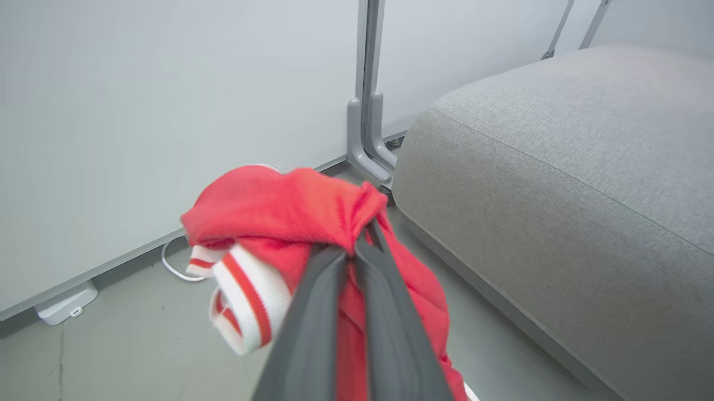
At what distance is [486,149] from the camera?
0.385 m

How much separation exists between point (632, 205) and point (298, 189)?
0.371 meters

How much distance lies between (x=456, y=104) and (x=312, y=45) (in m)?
0.303

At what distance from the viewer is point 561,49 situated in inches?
47.10

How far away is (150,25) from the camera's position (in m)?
0.364

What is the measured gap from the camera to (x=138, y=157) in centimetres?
44.5

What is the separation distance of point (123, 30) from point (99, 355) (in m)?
0.538

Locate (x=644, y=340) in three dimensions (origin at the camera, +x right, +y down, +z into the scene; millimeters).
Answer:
(317, 165, 283)

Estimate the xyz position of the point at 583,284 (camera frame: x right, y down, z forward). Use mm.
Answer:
(273, 113, 321)

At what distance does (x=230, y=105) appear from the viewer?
1.631 feet

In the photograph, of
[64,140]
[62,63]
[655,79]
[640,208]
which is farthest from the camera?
[655,79]

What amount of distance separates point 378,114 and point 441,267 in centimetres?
43.5

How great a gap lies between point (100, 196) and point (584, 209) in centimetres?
70.3

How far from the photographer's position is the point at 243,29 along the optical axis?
44.3 centimetres

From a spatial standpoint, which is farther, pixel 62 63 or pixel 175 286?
pixel 175 286

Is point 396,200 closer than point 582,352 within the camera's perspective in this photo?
No

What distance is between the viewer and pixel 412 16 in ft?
2.134

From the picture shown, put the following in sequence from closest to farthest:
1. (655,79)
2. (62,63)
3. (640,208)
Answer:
(640,208) < (62,63) < (655,79)

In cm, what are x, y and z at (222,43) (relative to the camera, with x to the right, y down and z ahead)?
(-22.0, -24.2, 43.3)

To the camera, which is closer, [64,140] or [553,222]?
[553,222]

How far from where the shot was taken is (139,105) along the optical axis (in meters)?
0.407

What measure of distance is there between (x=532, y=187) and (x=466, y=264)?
0.190m

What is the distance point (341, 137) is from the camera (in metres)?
0.729
